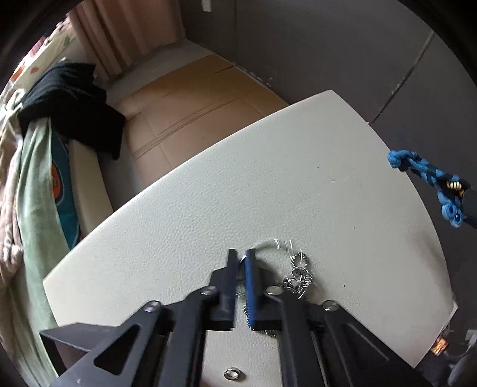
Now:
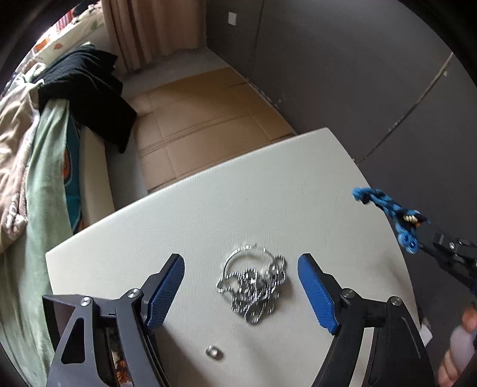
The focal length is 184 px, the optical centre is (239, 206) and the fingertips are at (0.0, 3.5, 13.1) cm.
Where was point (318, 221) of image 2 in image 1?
[342, 198]
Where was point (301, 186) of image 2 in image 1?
[315, 156]
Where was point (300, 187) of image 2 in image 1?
[313, 158]
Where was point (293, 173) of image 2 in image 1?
[303, 141]
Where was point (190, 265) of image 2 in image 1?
[200, 270]
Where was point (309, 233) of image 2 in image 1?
[333, 214]
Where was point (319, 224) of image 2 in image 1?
[344, 202]
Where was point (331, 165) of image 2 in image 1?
[343, 129]
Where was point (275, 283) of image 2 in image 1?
[301, 286]
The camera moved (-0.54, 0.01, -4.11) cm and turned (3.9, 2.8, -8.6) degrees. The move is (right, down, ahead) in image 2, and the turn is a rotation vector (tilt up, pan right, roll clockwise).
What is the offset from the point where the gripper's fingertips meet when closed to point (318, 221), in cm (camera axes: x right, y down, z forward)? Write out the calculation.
Match in image 1: (342, 198)
Lens distortion: too large to triangulate
Estimated depth ~ 17.7 cm
Right of the camera ~ 8.1 cm
Down from the camera ~ 1.5 cm
From the fingertips = (right, down, depth) - fingertips = (8.1, 1.5, 17.7) - (0.0, 3.5, 13.1) = (8.1, -2.0, 4.6) cm
Is that point where the fingertips would close? no
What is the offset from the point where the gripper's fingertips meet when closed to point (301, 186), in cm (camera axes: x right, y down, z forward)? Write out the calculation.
Match in image 1: (315, 156)
Lens distortion: small
Corrected for the turn = (315, 156) rotated by (-3.9, -2.8, 8.6) degrees = (309, 181)
Shift in x = 309 - 301 = 8 px, too small to triangulate
Estimated depth ~ 18.8 cm
Right of the camera ~ 6.6 cm
Down from the camera ~ -2.2 cm
From the fingertips = (right, down, depth) - fingertips = (6.6, -2.2, 18.8) - (0.0, 3.5, 13.1) = (6.6, -5.7, 5.7) cm
Is that point where the fingertips would close? no
